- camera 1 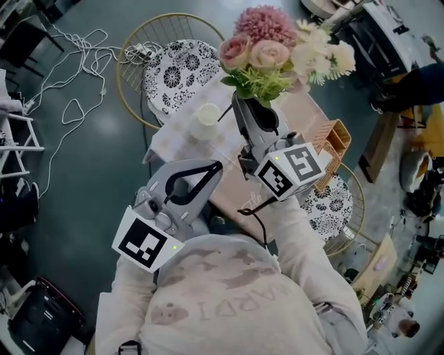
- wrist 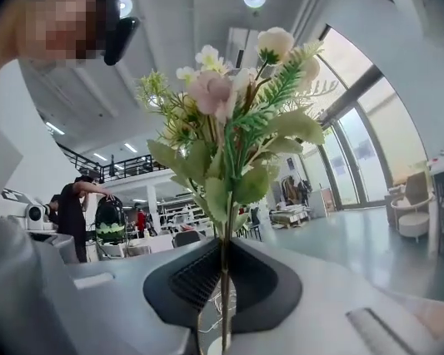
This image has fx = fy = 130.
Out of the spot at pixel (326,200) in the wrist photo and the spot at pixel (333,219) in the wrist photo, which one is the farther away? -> The spot at pixel (326,200) in the wrist photo
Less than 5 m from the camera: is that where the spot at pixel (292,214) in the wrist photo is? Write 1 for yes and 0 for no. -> 1
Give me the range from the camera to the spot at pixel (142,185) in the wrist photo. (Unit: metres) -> 4.34 m
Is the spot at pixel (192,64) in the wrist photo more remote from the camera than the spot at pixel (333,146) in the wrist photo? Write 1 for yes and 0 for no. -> 1
